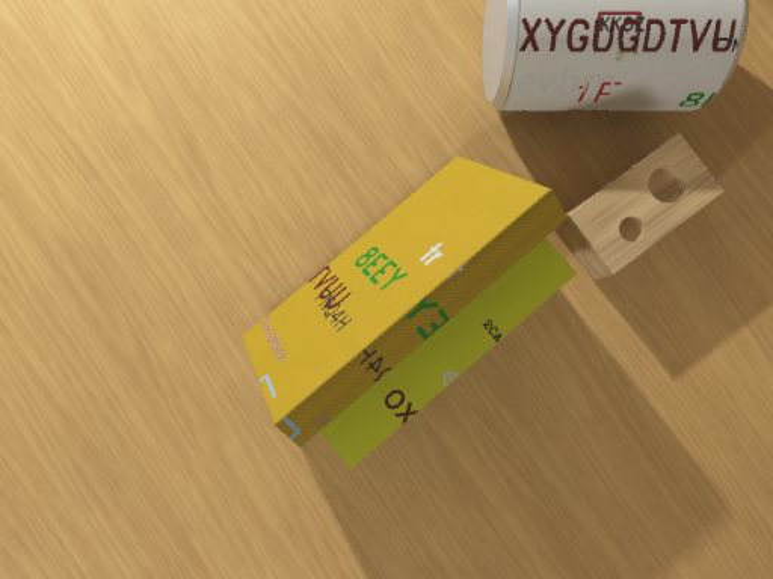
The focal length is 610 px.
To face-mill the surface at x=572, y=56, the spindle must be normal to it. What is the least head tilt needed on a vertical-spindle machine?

41 degrees

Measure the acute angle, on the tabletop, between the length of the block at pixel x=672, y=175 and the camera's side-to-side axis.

36 degrees

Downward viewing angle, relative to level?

86 degrees

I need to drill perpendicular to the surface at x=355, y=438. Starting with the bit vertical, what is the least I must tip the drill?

0 degrees

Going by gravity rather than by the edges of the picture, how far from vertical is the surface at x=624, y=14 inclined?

77 degrees

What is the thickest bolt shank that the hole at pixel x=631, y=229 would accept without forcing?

0.5 inches

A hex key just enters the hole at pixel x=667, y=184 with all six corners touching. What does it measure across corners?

0.7 inches

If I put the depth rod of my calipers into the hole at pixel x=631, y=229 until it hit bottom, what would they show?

0.3 inches

